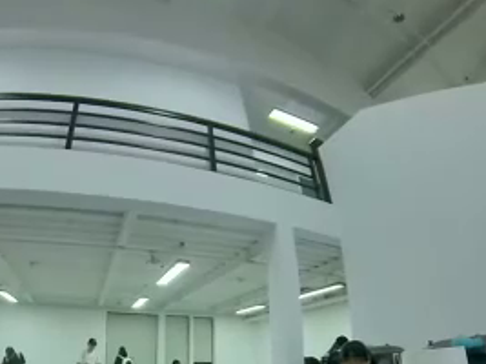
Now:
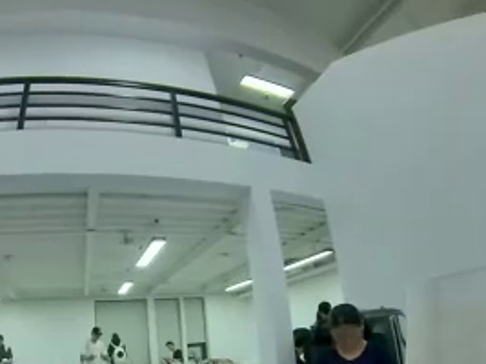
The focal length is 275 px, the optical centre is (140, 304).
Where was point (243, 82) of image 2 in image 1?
[271, 115]
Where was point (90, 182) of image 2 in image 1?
[128, 205]
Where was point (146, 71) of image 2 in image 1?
[185, 101]
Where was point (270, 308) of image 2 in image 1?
[284, 337]
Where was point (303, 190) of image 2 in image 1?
[322, 229]
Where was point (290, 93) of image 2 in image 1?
[315, 130]
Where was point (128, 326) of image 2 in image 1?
[137, 339]
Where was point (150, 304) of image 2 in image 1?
[161, 320]
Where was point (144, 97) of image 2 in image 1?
[183, 128]
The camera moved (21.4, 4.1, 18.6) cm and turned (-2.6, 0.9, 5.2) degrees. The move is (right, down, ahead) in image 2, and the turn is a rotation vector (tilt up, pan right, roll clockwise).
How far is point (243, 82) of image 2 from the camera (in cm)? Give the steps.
In image 1: (271, 115)
Lens distortion: too large to triangulate
Depth by eye ≈ 423.0 cm
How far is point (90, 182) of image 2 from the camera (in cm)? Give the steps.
In image 1: (128, 205)
Lens distortion: too large to triangulate
Depth by eye ≈ 221.5 cm
